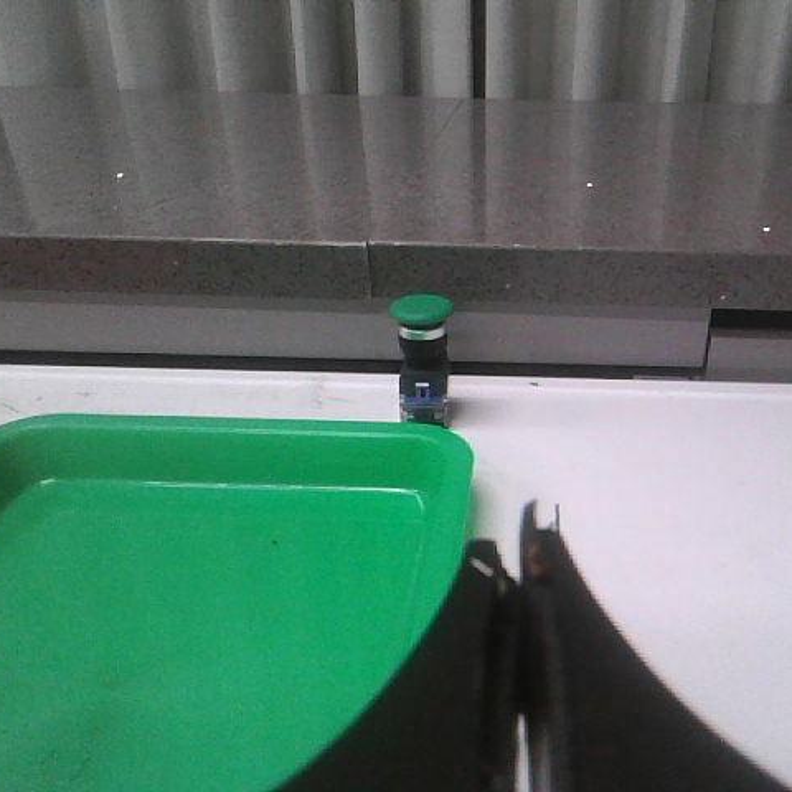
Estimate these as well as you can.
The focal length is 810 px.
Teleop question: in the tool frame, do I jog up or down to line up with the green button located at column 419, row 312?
Down.

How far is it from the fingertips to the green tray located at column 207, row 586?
11.5 inches.

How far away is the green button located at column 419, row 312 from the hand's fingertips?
14.4 inches.

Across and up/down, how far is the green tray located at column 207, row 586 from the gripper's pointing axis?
Left: 5.4 inches, down: 5.8 inches.

